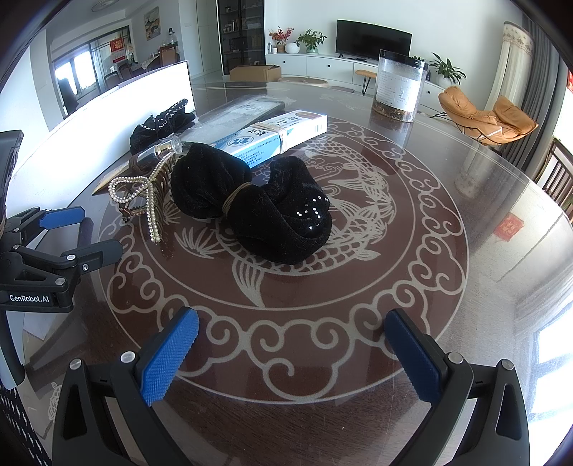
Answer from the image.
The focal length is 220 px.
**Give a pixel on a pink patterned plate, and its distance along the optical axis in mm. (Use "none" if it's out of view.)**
none

